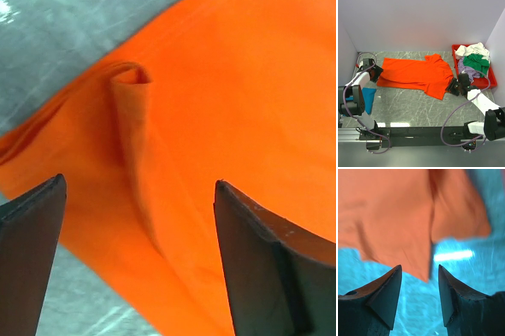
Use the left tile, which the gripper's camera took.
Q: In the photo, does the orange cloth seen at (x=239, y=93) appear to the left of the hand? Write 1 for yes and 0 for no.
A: 0
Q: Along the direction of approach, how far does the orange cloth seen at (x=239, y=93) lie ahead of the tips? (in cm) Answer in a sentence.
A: Along where the gripper points, the separation between its tips and the orange cloth seen at (x=239, y=93) is 10.6 cm.
